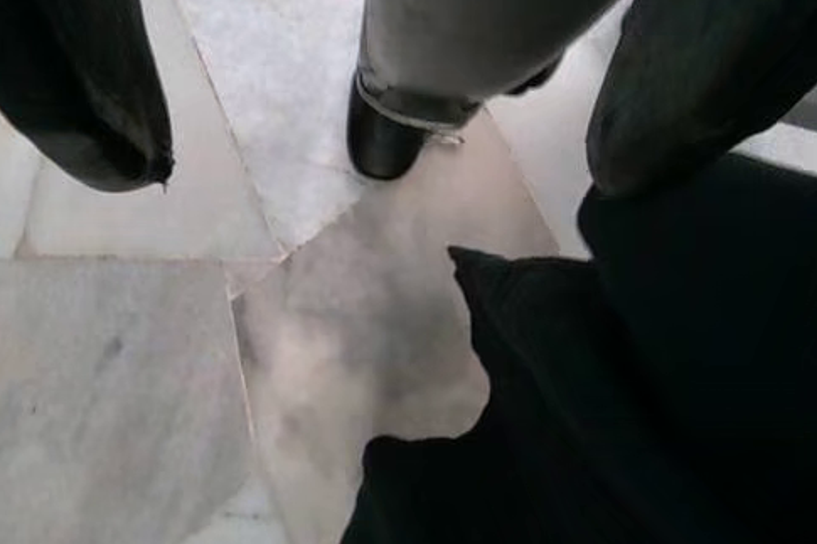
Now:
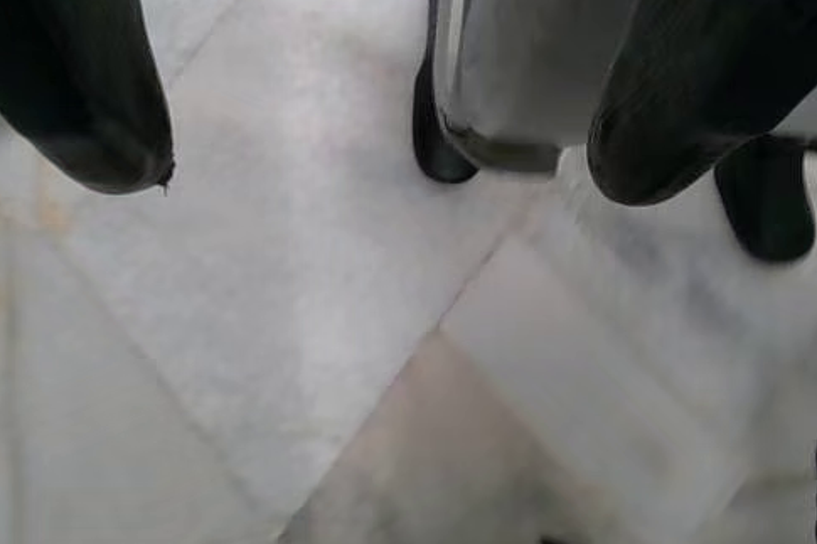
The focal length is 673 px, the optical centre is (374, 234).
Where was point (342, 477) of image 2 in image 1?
[355, 221]
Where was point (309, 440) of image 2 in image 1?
[333, 179]
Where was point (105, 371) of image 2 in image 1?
[162, 64]
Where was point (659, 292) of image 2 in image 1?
hidden
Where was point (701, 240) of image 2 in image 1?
hidden
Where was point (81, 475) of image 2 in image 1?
hidden
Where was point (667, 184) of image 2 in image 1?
on the gripper
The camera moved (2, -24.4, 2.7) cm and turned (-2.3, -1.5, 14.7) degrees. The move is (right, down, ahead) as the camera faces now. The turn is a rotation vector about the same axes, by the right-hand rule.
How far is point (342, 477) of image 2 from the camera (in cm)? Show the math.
Same point in image 1: (355, 221)
Lens distortion: small
With the camera's turn undone = (355, 221) rotated by (2.3, 1.5, -14.7) degrees = (366, 197)
Disparity in y = 197 - 477 = -280 px
Pixels from centre = 197 - 234 = -37 px
Depth = (focal length × move down - pixels from centre × move ahead) / disparity = (673 × (-24.4) - (-37) × 2.7) / (-280) = (-16421.2 - (-99.9)) / (-280) = -16321.3 / (-280) = 58.3 cm
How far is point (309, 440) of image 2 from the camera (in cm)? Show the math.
Same point in image 1: (333, 179)
Lens distortion: small
With the camera's turn undone = (333, 179) rotated by (2.3, 1.5, -14.7) degrees = (334, 162)
Disparity in y = 162 - 440 = -278 px
Pixels from centre = 162 - 234 = -72 px
Depth = (focal length × move down - pixels from centre × move ahead) / disparity = (673 × (-24.4) - (-72) × 2.7) / (-278) = (-16421.2 - (-194.4)) / (-278) = -16226.8 / (-278) = 58.4 cm
